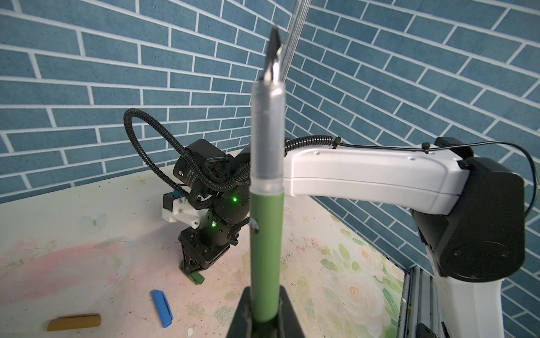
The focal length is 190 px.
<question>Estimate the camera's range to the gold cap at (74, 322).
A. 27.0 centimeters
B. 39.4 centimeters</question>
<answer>A. 27.0 centimeters</answer>
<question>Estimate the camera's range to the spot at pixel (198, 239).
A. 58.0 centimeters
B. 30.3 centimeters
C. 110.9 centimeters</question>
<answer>B. 30.3 centimeters</answer>
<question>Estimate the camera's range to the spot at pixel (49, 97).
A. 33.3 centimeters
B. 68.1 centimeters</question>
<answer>A. 33.3 centimeters</answer>
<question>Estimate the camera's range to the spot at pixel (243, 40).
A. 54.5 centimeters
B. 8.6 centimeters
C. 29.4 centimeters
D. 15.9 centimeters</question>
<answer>A. 54.5 centimeters</answer>
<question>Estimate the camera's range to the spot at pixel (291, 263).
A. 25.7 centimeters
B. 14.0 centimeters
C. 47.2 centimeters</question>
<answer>C. 47.2 centimeters</answer>
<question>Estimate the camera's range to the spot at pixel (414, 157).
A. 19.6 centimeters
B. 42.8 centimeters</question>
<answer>A. 19.6 centimeters</answer>
